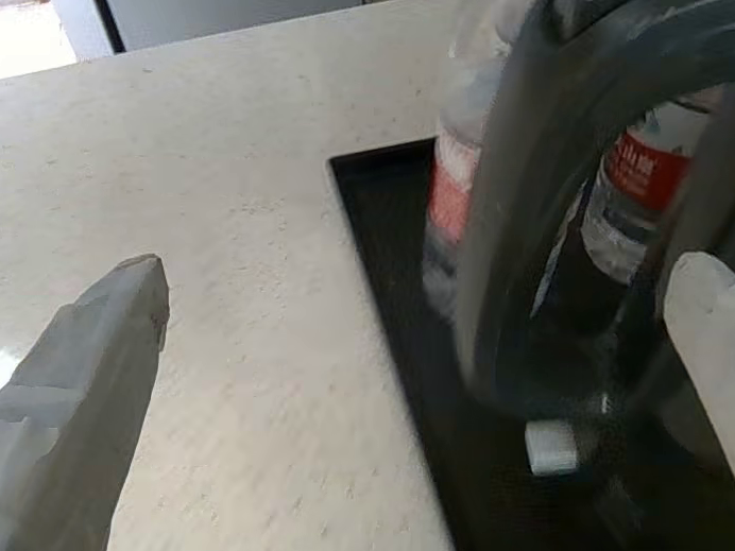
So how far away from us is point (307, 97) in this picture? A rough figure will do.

495 mm

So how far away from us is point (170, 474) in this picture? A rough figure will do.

322 mm

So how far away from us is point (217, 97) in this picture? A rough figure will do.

500 mm

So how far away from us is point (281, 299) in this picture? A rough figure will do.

384 mm

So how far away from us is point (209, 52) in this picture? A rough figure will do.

534 mm

